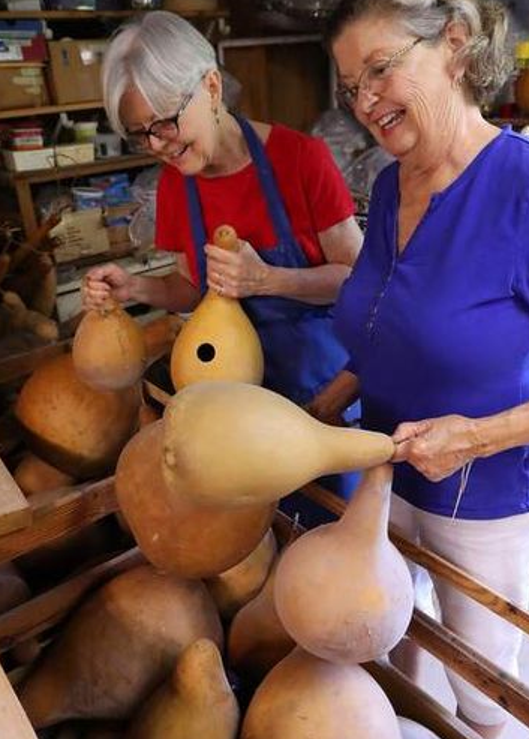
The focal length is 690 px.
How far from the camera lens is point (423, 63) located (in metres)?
0.86

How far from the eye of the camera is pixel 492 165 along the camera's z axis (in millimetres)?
872

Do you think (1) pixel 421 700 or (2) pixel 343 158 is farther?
(2) pixel 343 158

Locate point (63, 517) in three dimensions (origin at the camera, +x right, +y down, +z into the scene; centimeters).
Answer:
(-28, 21, 97)

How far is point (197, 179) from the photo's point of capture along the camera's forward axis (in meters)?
1.27

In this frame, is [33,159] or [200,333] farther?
[33,159]

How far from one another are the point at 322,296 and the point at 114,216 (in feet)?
5.54

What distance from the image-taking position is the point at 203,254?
52.1 inches

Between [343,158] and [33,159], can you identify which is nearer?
[33,159]

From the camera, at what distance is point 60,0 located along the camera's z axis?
2444 millimetres

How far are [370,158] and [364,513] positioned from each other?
2.54 metres

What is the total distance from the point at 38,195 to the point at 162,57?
175 cm

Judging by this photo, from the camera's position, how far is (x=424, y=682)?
156 centimetres

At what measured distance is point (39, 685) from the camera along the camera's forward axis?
89 centimetres

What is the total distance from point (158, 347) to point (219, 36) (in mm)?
1928

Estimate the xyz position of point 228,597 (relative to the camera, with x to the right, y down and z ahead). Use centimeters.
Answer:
(-5, 34, 100)

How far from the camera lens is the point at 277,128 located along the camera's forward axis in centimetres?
127

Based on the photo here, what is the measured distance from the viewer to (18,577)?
108 centimetres

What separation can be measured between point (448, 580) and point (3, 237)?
7.46 feet

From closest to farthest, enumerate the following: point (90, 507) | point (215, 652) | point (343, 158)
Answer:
point (215, 652)
point (90, 507)
point (343, 158)

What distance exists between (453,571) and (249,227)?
71 cm

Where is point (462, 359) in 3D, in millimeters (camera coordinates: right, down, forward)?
(256, -13, 887)

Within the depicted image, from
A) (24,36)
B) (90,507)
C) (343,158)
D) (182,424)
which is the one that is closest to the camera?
(182,424)
